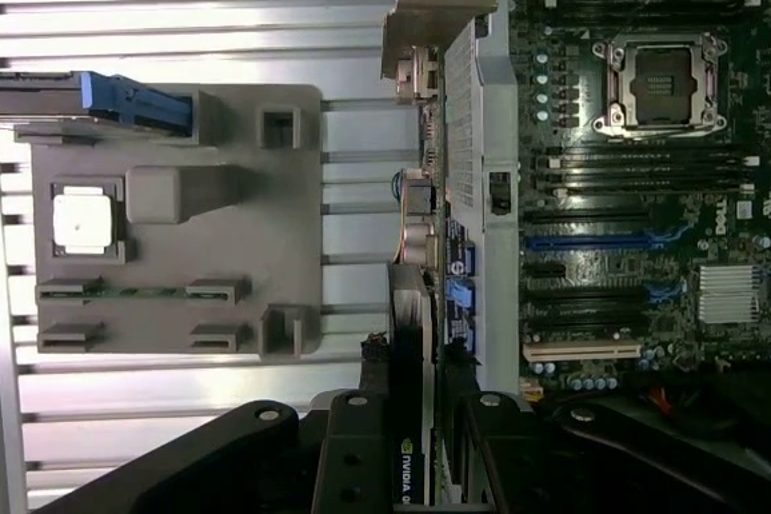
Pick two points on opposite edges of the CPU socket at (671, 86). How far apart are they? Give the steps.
Physical span ≈ 8.3 cm
Edge pixels: (607, 86), (716, 86)
Span in the image = 716 - 607 = 109 px
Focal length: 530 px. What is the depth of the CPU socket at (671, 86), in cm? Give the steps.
Depth = focal length × physical span / span in the image = 530 × 8.3 / 109 = 40.4 cm
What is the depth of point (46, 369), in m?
0.413
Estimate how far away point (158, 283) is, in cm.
40.3
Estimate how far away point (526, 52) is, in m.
0.385
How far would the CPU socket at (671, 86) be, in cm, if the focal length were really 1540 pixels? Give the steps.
Depth = focal length × physical span / span in the image = 1540 × 8.3 / 109 = 117.3 cm
